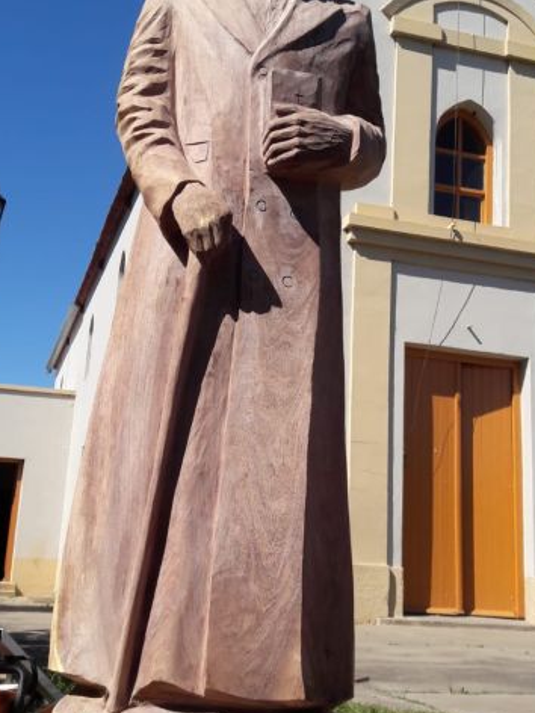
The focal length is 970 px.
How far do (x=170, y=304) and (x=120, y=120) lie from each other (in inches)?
25.1

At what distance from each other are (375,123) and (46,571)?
1342 cm

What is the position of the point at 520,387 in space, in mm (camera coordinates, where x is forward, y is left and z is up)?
(12270, -3213, -392)

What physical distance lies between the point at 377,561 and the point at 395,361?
2.40 m

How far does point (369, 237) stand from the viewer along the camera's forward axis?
11.9 metres

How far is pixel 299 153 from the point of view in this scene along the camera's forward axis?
2.68 metres

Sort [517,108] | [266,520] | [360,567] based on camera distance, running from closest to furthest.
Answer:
[266,520], [360,567], [517,108]

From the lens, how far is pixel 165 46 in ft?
9.68

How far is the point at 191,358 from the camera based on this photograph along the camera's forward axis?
8.46 feet

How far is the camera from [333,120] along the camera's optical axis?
2.76 m

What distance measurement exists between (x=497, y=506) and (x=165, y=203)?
1018 cm

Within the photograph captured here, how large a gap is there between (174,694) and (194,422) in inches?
26.7

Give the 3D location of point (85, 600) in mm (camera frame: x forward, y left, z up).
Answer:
(2611, 489, -655)

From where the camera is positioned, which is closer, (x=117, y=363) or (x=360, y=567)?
(x=117, y=363)

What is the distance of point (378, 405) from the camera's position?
1141 centimetres

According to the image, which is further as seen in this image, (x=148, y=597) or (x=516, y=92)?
(x=516, y=92)

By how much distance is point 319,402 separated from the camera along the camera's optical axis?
2.59m

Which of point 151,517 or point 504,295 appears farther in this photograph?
point 504,295

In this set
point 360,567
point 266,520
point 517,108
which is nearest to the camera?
point 266,520

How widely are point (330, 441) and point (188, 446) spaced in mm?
380

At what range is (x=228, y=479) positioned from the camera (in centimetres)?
249

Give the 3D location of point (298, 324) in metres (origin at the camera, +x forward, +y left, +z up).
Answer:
(2.63, -0.08, 0.09)

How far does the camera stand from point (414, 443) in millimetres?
11739
